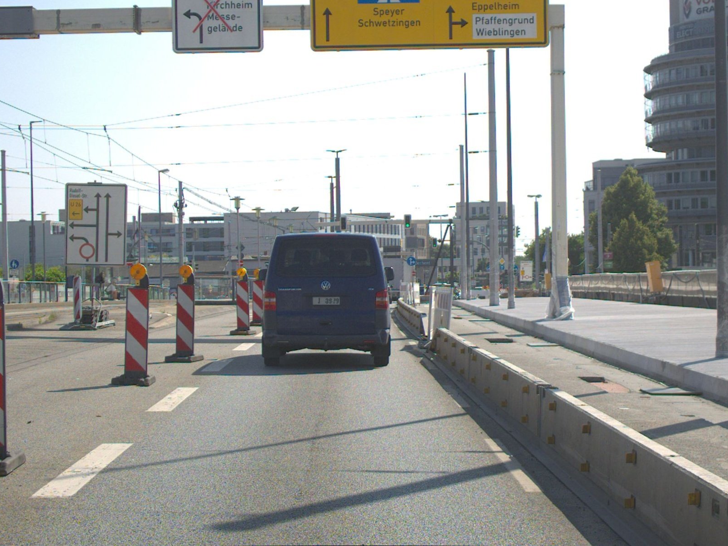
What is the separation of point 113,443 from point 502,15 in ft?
87.9

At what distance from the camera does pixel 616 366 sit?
24.4 m

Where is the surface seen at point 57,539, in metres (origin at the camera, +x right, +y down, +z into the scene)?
(-1.67, 1.44, 8.47)

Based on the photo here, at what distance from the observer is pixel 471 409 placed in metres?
15.9

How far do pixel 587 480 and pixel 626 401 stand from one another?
6860 mm

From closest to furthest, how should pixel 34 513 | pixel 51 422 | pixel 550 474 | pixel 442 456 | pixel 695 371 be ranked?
1. pixel 34 513
2. pixel 550 474
3. pixel 442 456
4. pixel 51 422
5. pixel 695 371

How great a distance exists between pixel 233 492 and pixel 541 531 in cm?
227

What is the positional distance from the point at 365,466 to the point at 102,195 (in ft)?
89.9

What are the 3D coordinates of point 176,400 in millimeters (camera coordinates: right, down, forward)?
(-2032, 1378, 16930)

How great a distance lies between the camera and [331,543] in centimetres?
830

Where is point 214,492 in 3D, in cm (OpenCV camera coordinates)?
(-98, 143, 1025)

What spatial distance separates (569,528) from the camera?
8867 mm

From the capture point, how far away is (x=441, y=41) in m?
38.0

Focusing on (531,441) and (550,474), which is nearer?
(550,474)

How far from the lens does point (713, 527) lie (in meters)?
6.79

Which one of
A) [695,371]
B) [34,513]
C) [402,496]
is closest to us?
[34,513]

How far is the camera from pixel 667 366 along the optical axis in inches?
855

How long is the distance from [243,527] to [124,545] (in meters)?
0.76

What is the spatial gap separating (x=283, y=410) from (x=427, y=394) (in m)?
2.49

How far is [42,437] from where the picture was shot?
13.4m

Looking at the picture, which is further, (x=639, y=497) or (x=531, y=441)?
(x=531, y=441)

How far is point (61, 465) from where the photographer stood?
451 inches

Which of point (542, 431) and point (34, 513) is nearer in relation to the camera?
point (34, 513)
